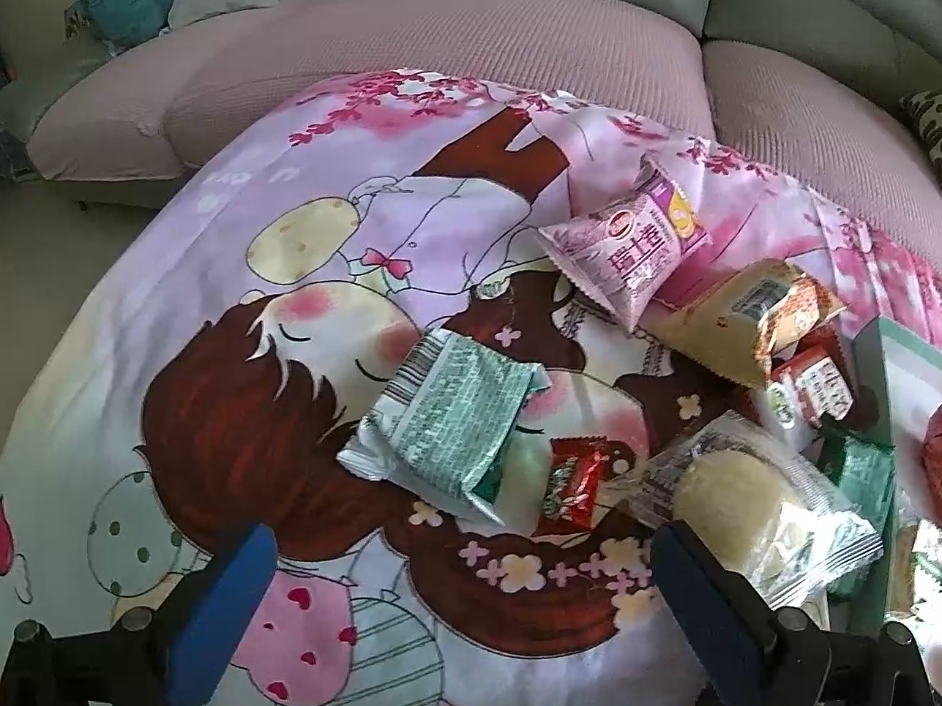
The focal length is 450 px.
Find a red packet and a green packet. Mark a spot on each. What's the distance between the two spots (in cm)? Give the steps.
Red packet: pixel (578, 459), depth ≈ 16.5 cm
Green packet: pixel (435, 433), depth ≈ 16.2 cm
Difference in the image plane ≈ 5.4 cm
Depth difference = 16.5 − 16.2 = 0.3 cm
Total distance = √(difference in the image plane² + depth difference²) = √(5.4² + 0.3²) = 5.4 cm
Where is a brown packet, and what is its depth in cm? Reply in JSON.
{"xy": [733, 331], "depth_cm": 16.6}
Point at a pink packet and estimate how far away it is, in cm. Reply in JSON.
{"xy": [618, 251], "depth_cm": 19.0}
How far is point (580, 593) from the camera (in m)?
0.16
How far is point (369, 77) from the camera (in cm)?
33.4
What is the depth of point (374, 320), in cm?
20.7
